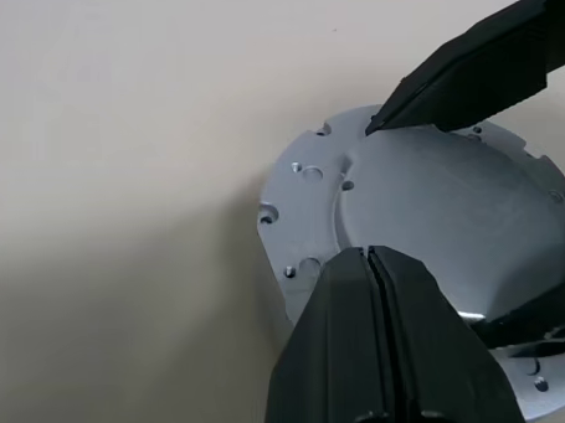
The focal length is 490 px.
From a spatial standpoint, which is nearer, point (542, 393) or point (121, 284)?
point (542, 393)

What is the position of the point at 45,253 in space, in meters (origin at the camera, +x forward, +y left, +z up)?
(0.138, 0.064, -0.012)

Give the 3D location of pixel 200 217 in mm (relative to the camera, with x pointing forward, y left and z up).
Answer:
(153, 25, -2)

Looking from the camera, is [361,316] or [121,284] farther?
[121,284]

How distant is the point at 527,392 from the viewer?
95mm

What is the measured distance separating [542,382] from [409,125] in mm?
72

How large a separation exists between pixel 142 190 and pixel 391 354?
0.11 m

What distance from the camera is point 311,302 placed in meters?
0.08

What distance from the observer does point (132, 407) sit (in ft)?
0.38

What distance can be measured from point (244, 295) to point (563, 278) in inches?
3.19

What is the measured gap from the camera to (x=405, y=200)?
0.389ft

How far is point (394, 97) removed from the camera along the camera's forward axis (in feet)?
0.44

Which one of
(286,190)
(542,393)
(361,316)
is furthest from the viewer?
(286,190)

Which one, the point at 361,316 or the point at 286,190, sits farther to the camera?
the point at 286,190

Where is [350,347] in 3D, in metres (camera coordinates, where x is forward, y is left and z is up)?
(0.062, -0.009, -0.017)

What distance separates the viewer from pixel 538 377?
0.319 feet

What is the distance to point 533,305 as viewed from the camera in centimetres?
9.0

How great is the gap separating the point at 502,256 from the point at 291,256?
0.159ft

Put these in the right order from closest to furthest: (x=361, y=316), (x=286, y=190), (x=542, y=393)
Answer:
(x=361, y=316)
(x=542, y=393)
(x=286, y=190)

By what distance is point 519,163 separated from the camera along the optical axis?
130 mm

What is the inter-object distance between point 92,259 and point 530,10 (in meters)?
0.13

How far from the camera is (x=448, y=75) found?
12.2 cm
